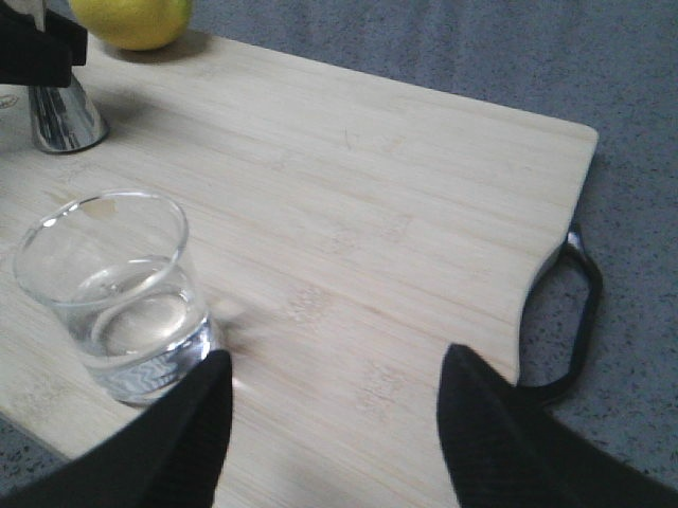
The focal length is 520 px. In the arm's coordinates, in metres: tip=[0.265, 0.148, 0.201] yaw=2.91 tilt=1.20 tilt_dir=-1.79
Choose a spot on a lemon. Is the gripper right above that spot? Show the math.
Lemon: pixel (138, 25)
Going straight down, the gripper lands at: (354, 498)
Gap right in the image ≈ -0.128 m
Gap up in the image ≈ 0.284 m
Image right, in the arm's axes = (cos(yaw), sin(yaw)) = (cos(2.91), sin(2.91)) = (-0.973, 0.230)
Image up, in the arm's axes = (-sin(yaw), cos(yaw)) = (-0.230, -0.973)
Move = gap right × image right + gap up × image up = -0.128 × (-0.973, 0.230) + 0.284 × (-0.230, -0.973) = (0.059, -0.306) m
New position = tip + move = (0.265, 0.148) + (0.059, -0.306) = (0.324, -0.158) m
Distance to move = √(0.059² + (-0.306)²) = 0.312 m
Lined up (within 0.02 m)? 0.312 ≥ 0.02, so no
